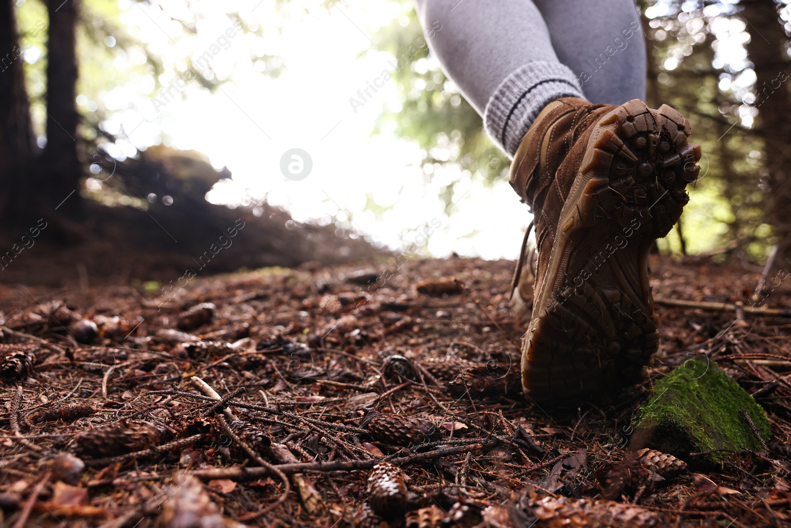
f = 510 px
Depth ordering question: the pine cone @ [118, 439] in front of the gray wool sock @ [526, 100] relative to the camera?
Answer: Yes
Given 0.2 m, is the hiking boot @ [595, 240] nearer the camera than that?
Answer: No
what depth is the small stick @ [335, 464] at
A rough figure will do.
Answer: 34 cm or so.
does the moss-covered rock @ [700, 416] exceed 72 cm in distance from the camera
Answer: No
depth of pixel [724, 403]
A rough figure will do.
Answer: 43 cm or so.
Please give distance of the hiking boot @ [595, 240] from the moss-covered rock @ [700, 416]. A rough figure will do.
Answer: Looks like 16 cm.
